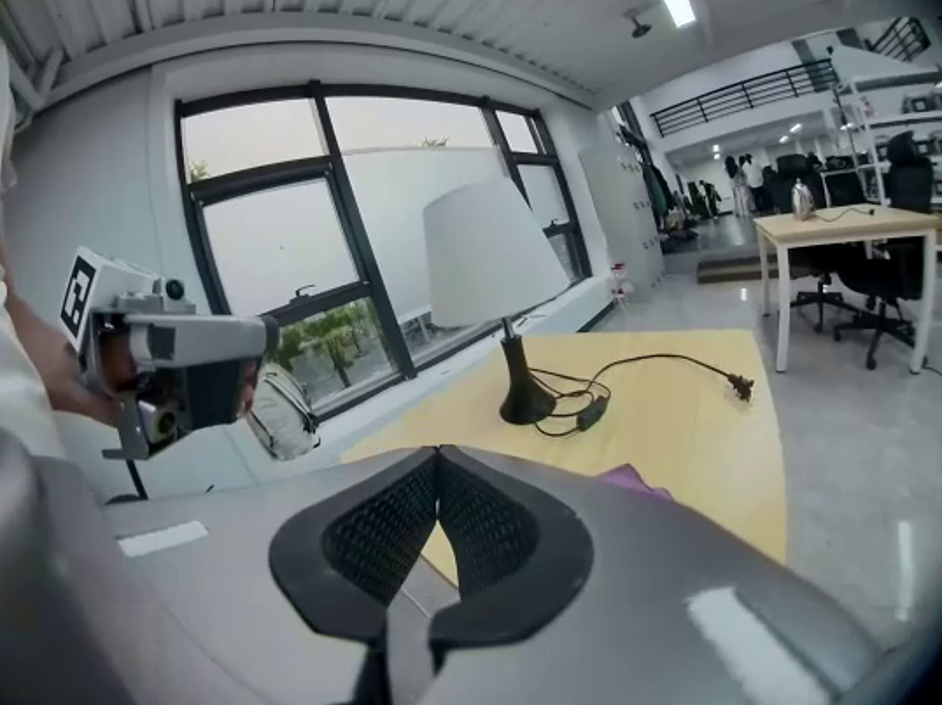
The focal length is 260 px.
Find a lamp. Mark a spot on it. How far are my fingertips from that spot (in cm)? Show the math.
Where the fingertips would meet: at (420, 441), depth ≈ 10.7 cm
Lamp: at (494, 266), depth ≈ 30.2 cm
Ahead = object depth - fingertip depth = 30.2 - 10.7 = 19.5 cm
Right of the fingertips ≈ 7.4 cm
Down from the fingertips ≈ -11.3 cm
Straight-line distance = √(ahead² + right² + down²) = √(19.5² + 7.4² + (-11.3)²) = 23.7 cm
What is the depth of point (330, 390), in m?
1.567
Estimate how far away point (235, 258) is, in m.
1.239
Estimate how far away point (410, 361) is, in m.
1.726
